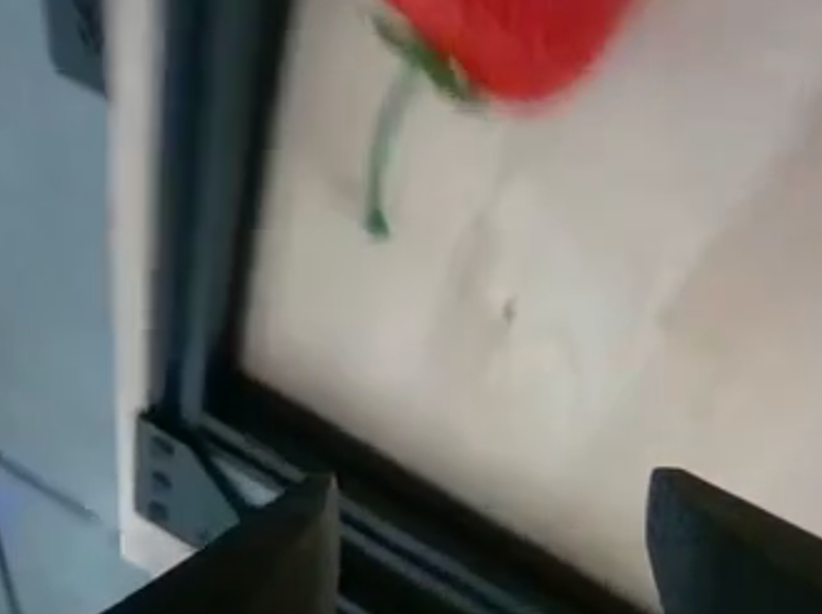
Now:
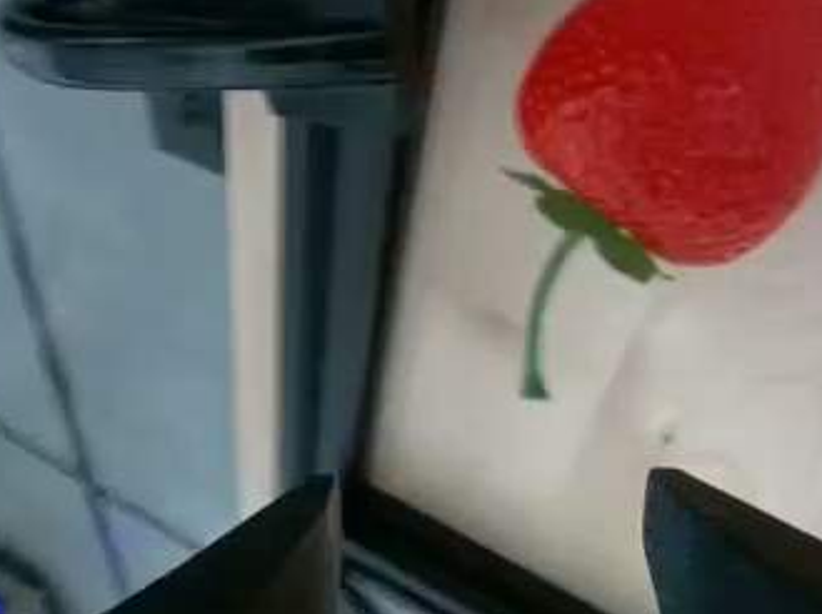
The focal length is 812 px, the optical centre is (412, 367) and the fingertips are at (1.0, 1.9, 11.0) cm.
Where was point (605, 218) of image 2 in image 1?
[440, 50]
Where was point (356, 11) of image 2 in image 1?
out of view
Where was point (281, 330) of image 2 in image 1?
[153, 193]
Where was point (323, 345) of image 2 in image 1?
[194, 219]
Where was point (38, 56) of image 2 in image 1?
out of view
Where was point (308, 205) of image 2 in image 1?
[181, 51]
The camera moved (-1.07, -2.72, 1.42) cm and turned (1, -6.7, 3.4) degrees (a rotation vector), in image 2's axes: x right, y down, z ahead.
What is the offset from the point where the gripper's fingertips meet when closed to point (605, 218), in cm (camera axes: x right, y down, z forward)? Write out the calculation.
In image 1: (440, 50)
Lens distortion: small
With the camera's turn undone = (440, 50) rotated by (-1, 6.7, -3.4) degrees = (517, 59)
Shift in y = 59 - 218 = -159 px
Pixels from centre = 59 - 367 = -308 px
Depth = (focal length * move down - pixels from centre * move ahead) / shift = (812 * (-2.72) - (-308) * 1.42) / (-159) = (-2208.64 - (-437.36)) / (-159) = -1771.28 / (-159) = 11.1 cm
Right of the camera = (x - centre x) * depth / focal length = (605 - 412) * 11.1 / 812 = 2.6 cm
Down from the camera = (y - centre y) * depth / focal length = (218 - 367) * 11.1 / 812 = -2.0 cm
Offset = (right, down, depth) - fingertips = (2.6, -2.0, 11.1) - (1.0, 1.9, 11.0) = (1.6, -3.9, 0.1) cm
Between the fingers? no
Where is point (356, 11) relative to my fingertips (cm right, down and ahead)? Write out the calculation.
In image 1: out of view, so can't triangulate
Depth ≈ 11.4 cm
Right of the camera = (x - centre x) * depth / focal length = (356 - 412) * 11.4 / 812 = -0.8 cm
Down from the camera = (y - centre y) * depth / focal length = (11 - 367) * 11.4 / 812 = -5.0 cm
Offset = (right, down, depth) - fingertips = (-0.8, -5.0, 11.4) - (1.0, 1.9, 11.0) = (-1.8, -6.9, 0.4) cm
Between the fingers? no
